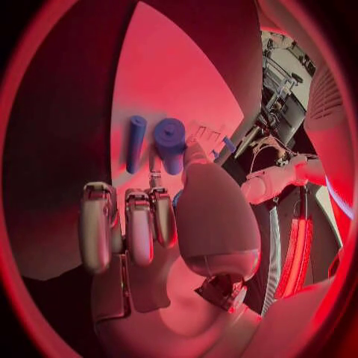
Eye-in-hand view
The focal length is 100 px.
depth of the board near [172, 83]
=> ~78 mm
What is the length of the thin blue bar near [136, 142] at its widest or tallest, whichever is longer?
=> ~48 mm
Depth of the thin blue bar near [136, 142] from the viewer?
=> ~80 mm
